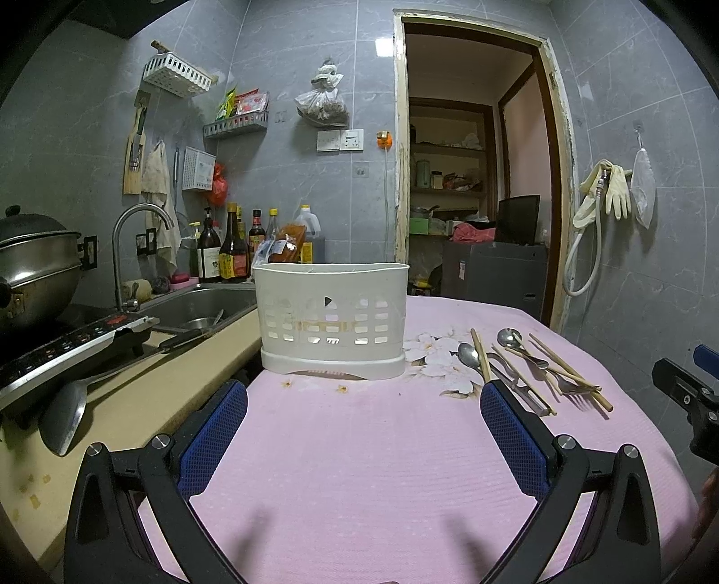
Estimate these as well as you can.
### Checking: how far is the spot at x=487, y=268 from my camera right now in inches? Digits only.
51.2

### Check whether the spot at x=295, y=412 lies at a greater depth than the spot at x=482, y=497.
yes

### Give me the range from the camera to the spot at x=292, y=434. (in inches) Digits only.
8.5

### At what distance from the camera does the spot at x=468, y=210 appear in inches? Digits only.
81.5

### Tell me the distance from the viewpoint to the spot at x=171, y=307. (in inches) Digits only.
26.5

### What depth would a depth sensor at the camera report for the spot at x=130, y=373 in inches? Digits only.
10.3

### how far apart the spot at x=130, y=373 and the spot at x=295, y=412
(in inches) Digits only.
9.5

